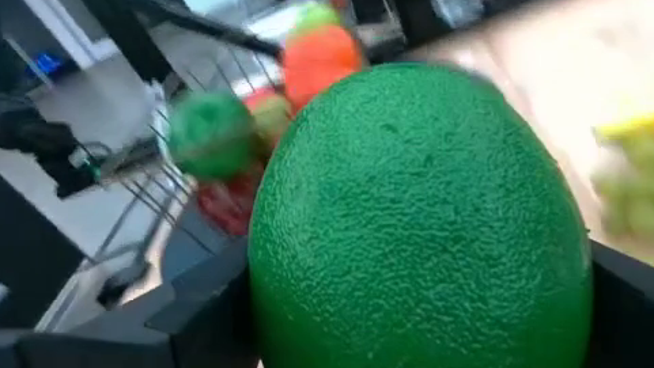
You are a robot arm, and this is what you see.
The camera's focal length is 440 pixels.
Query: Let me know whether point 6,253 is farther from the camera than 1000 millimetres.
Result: yes
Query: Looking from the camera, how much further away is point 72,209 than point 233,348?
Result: Roughly 2910 millimetres.
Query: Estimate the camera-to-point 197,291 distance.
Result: It's 72 millimetres away.
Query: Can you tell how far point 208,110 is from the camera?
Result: About 334 millimetres.
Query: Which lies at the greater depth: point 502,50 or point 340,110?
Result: The farther one is point 502,50.
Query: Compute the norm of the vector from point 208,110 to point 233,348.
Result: Approximately 277 millimetres.
